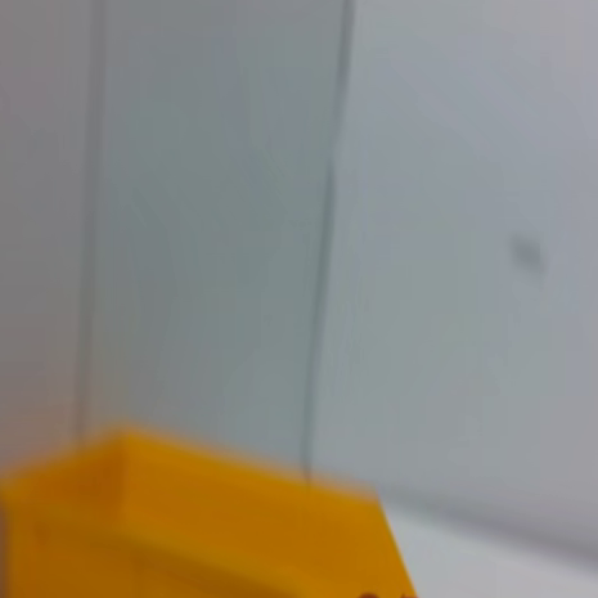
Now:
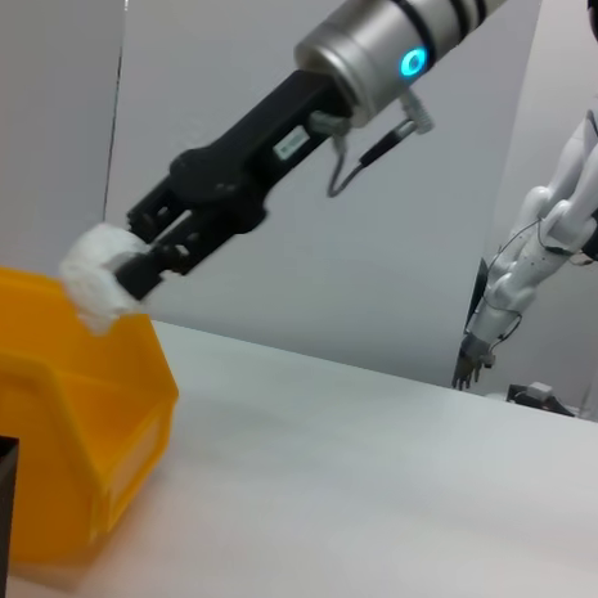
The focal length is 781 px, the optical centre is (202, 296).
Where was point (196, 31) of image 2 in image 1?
[421, 234]
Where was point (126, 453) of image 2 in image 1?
out of view
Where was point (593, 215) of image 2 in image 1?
out of view
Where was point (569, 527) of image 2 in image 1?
out of view
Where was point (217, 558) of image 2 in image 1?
out of view
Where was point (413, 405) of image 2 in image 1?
out of view
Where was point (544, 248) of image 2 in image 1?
out of view
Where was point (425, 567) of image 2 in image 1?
out of view
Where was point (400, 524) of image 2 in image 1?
out of view
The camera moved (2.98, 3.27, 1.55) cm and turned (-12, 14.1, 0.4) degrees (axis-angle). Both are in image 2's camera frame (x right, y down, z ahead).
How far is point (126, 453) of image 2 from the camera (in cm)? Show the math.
Same point in image 1: out of view, so can't triangulate
Depth by eye ~ 42.7 cm
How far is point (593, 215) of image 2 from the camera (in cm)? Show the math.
Same point in image 1: out of view, so can't triangulate
Depth by eye ~ 180.9 cm
